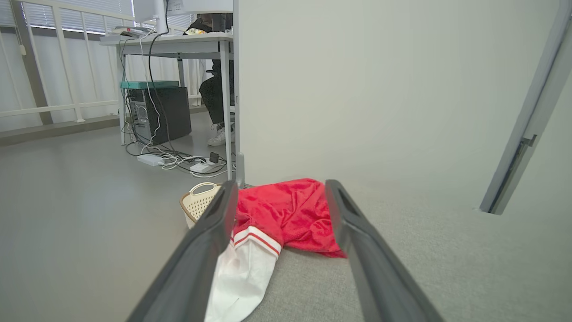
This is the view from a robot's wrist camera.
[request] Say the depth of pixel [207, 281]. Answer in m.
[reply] 0.068 m
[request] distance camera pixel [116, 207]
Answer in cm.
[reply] 95.5 cm
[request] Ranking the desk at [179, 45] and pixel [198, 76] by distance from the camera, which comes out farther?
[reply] Pixel [198, 76]
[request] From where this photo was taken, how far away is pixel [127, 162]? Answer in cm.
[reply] 139.8 cm
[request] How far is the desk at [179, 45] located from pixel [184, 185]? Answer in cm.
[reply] 71.9 cm
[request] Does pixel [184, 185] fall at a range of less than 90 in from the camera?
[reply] Yep
